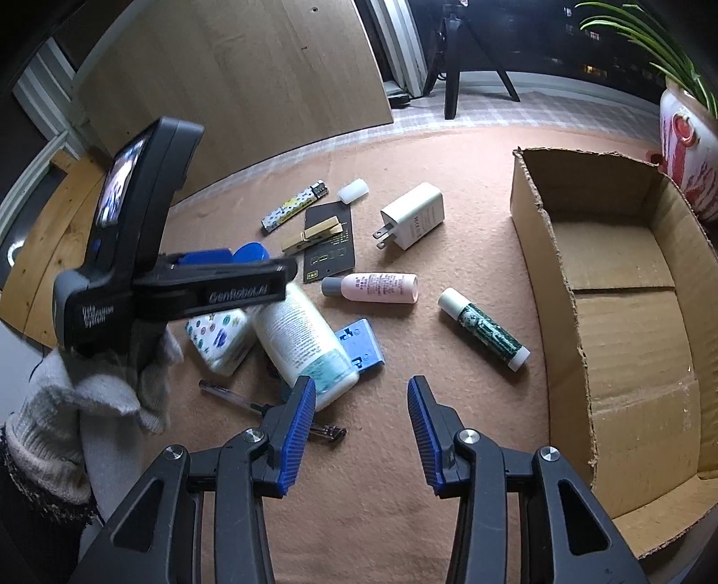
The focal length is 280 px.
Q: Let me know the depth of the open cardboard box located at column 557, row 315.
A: 123mm
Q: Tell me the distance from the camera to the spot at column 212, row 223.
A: 348mm
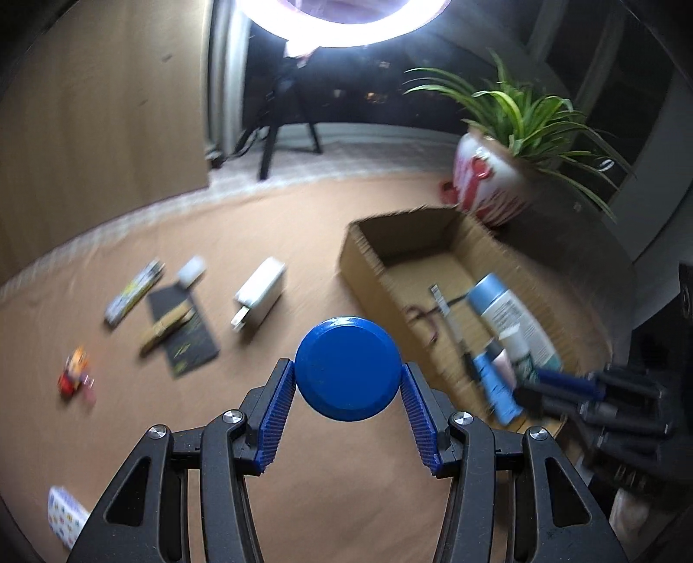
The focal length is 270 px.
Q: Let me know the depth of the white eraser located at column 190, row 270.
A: 234mm
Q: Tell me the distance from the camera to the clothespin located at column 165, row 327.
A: 194mm
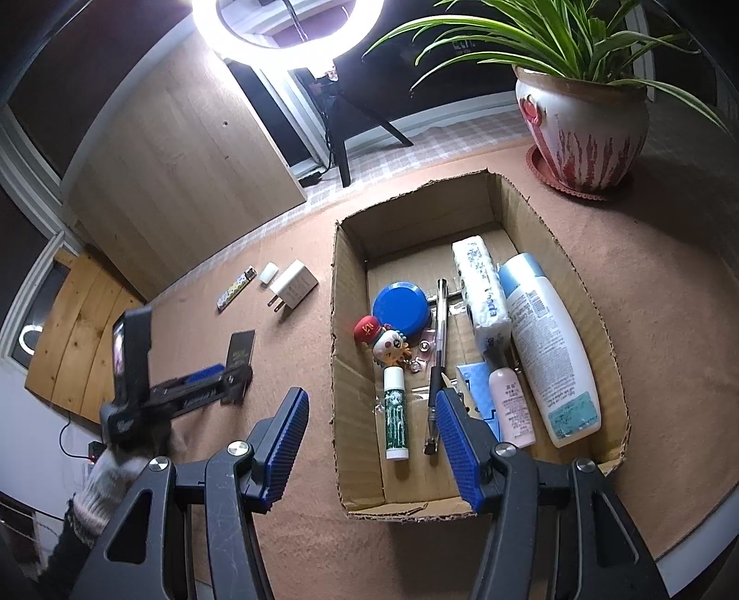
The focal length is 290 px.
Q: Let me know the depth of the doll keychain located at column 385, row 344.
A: 223mm
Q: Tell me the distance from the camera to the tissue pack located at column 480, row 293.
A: 177mm
